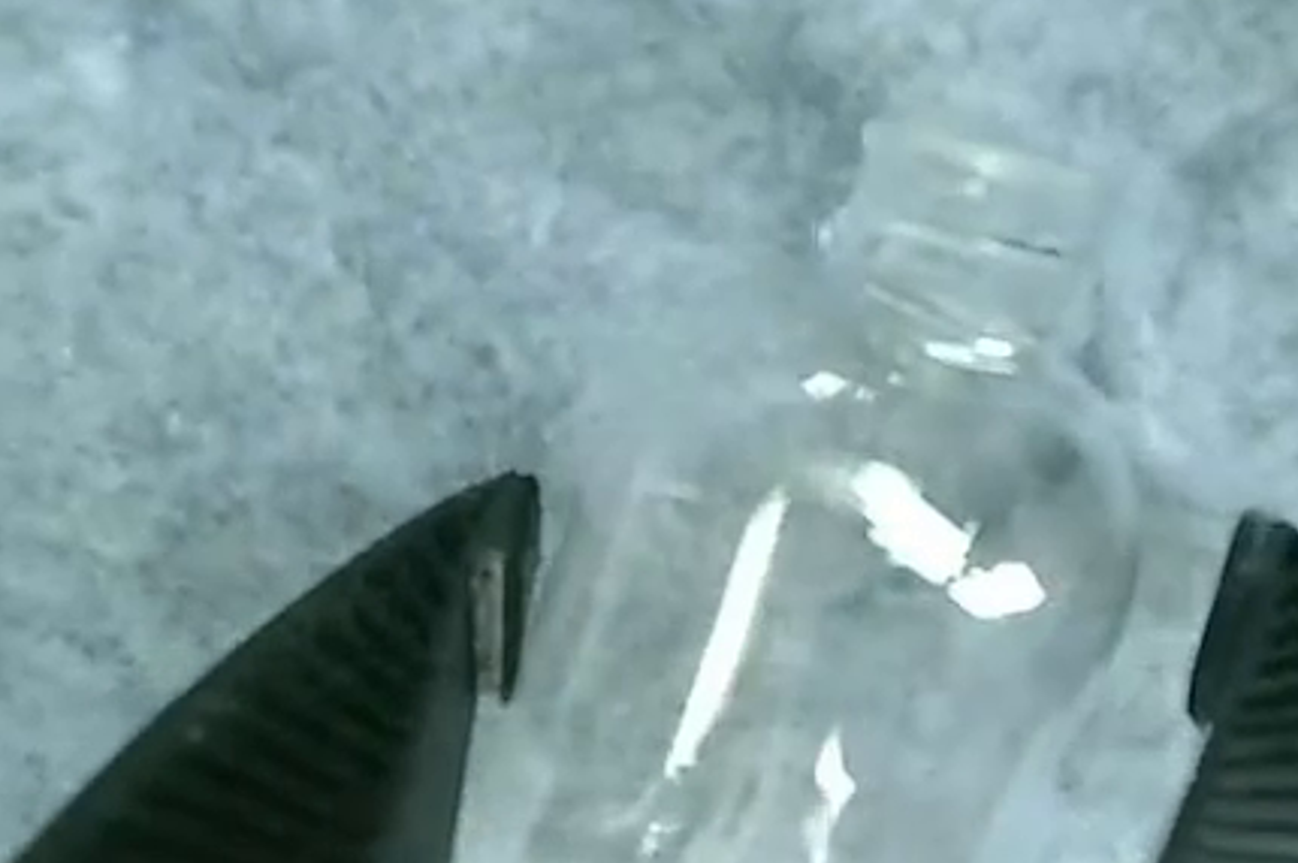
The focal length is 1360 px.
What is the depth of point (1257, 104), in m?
0.109
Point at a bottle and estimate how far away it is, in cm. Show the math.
Position in the image: (840, 580)
Opposite edges: (574, 521), (1102, 661)
Size in the image = √((1102 - 574)² + (661 - 521)²) = 546 px
Physical size ≈ 5.2 cm
Distance = focal length · physical size / size in the image = 1360 · 5.2 / 546 = 13.0 cm
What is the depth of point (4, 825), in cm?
14.2
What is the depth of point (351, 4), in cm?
10.8
